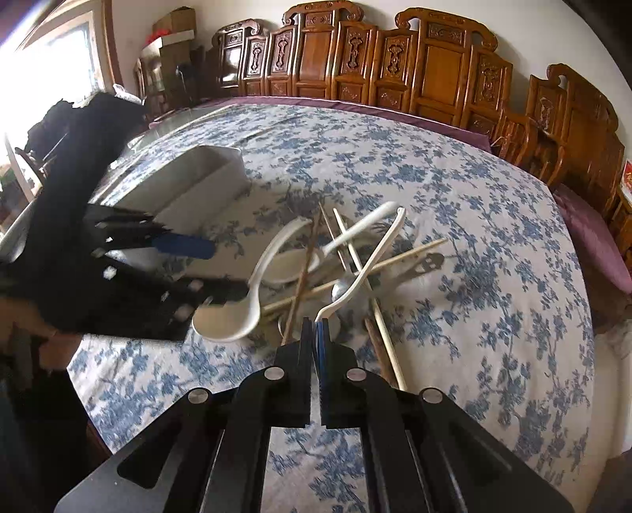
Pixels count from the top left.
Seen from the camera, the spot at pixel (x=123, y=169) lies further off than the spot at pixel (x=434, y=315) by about 26.3cm.
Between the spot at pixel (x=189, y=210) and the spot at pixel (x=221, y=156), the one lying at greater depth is the spot at pixel (x=221, y=156).
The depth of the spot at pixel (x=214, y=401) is 6.6cm.
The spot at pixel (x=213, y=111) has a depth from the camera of 70.5cm.
